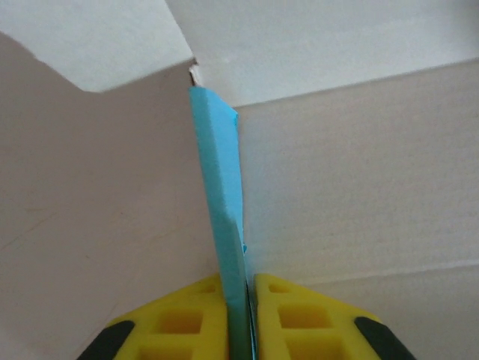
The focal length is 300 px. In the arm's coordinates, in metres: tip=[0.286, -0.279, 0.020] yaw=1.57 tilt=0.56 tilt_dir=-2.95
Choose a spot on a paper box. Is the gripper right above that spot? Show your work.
Paper box: pixel (221, 203)
Where the gripper would land: (244, 289)
Error right in the picture: about -0.003 m
Error up in the picture: about 0.027 m
Picture right, in the arm's axes = (cos(yaw), sin(yaw)) = (cos(1.57), sin(1.57)) = (0.001, 1.000)
Picture up, in the arm's axes = (-sin(yaw), cos(yaw)) = (-1.000, 0.001)
Move = error right * picture right + error up * picture up = -0.003 * (0.001, 1.000) + 0.027 * (-1.000, 0.001) = (-0.027, -0.003) m
Goal = tip + move = (0.286, -0.279) + (-0.027, -0.003) = (0.259, -0.282) m
Length of the move = sqrt((-0.027)^2 + (-0.003)^2) = 0.027 m
Lined up (within 0.02 m)? 0.027 >= 0.02, so no
